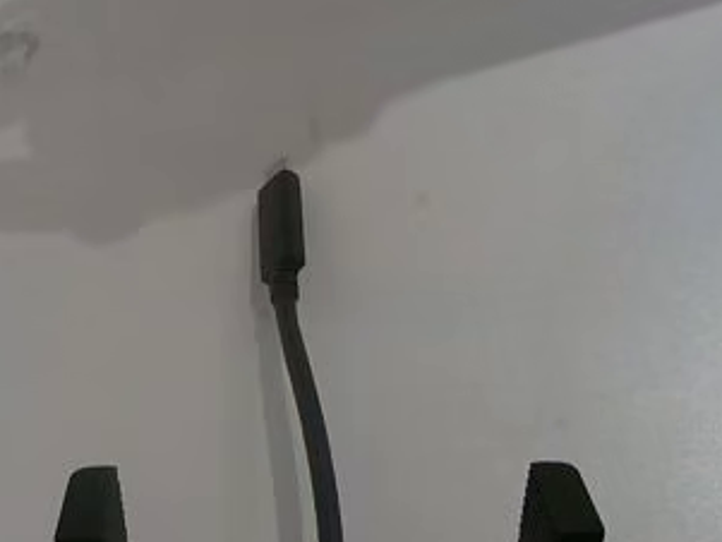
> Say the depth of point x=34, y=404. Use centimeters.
23.5 centimeters
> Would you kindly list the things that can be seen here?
A black cable with a connector, and two dark gripper fingers
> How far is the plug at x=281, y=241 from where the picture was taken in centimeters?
24.2 centimeters
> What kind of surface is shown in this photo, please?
A plain, pale grey or white surface
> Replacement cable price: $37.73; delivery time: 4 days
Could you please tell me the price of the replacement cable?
$37.73
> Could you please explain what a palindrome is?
A palindrome is a word or phrase that reads the same forwards and backwards, such as "level".
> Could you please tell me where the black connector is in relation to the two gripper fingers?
The black connector is between the two gripper fingers and further up in the view.
